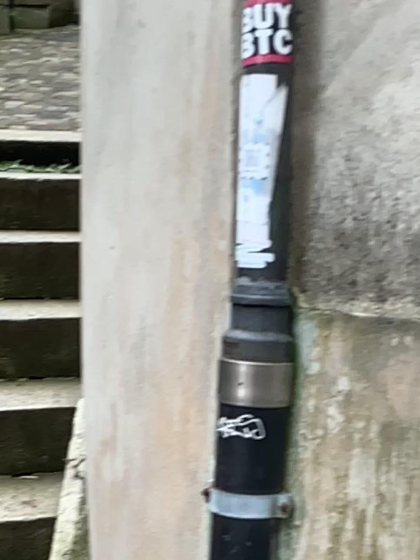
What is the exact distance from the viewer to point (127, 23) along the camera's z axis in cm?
197

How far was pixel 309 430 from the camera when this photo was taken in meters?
1.68

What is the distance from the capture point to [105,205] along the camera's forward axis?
202 cm

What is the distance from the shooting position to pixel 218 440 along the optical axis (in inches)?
66.5

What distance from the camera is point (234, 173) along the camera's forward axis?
1.69 m

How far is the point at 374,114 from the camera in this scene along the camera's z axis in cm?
167

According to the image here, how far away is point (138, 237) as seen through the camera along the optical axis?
6.34ft

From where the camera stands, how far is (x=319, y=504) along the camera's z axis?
5.44 ft
